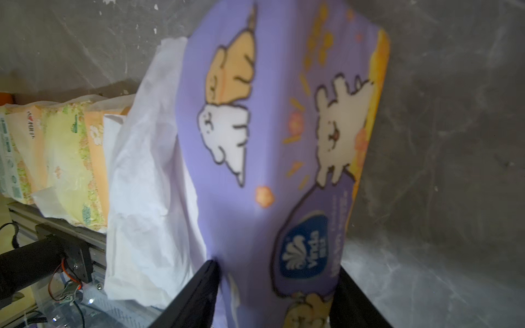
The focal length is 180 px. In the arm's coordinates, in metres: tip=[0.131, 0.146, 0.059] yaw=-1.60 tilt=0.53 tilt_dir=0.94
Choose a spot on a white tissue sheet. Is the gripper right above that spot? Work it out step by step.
White tissue sheet: at (155, 253)
Going straight down, the gripper lands at: (300, 222)
Error right in the picture ~ -0.076 m
Error up in the picture ~ -0.007 m
Picture right, in the arm's axes = (cos(yaw), sin(yaw)) = (cos(-1.60), sin(-1.60)) = (-0.029, -1.000)
Picture up, in the arm's axes = (-sin(yaw), cos(yaw)) = (1.000, -0.029)
Move = error right * picture right + error up * picture up = -0.076 * (-0.029, -1.000) + (-0.007) * (1.000, -0.029) = (-0.005, 0.076) m
Target = tip + move = (0.131, 0.146) + (-0.005, 0.076) = (0.126, 0.222) m
Length of the move = sqrt((-0.005)**2 + 0.076**2) = 0.076 m
Lined up (within 0.02 m)? 0.076 >= 0.02, so no
